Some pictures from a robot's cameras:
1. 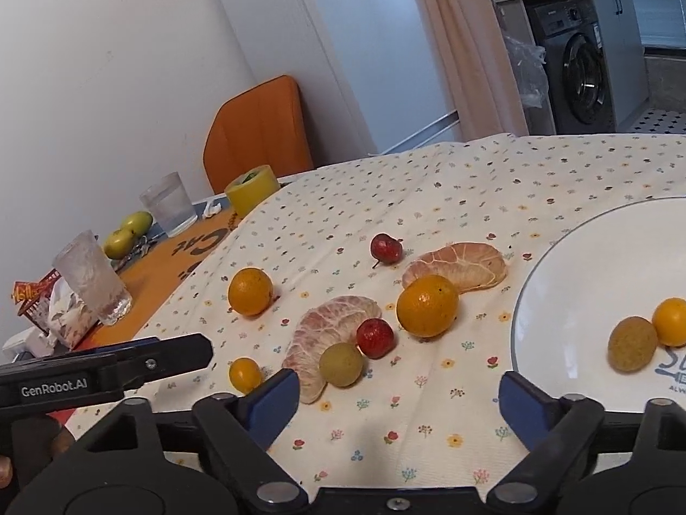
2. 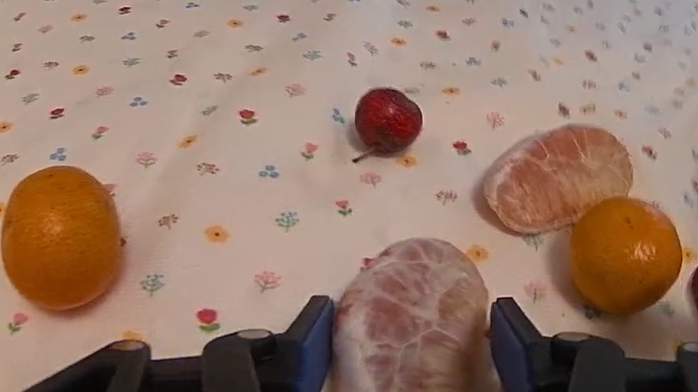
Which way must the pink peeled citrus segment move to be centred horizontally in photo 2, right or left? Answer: Left
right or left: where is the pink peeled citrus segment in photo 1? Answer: Right
